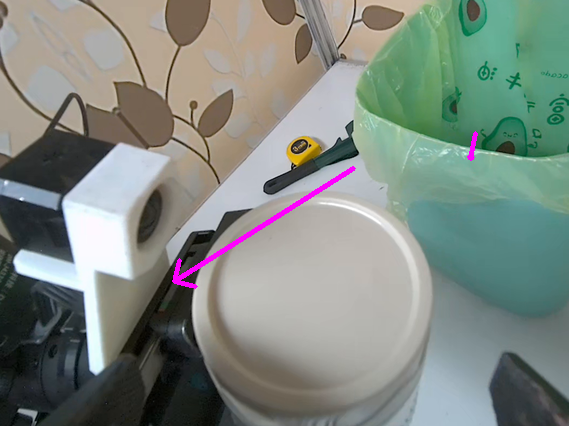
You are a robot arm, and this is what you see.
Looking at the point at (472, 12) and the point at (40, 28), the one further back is the point at (40, 28).
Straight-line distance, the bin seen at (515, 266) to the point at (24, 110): 0.682 metres.
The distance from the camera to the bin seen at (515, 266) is 0.316 metres.
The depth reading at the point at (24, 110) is 0.575 metres.
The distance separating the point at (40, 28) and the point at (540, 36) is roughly 0.661 metres.
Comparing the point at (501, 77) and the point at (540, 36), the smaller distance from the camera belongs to the point at (540, 36).
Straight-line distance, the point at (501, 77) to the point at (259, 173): 0.469 metres.
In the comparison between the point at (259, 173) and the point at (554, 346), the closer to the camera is the point at (554, 346).
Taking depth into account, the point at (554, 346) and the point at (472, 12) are 0.336 metres apart.
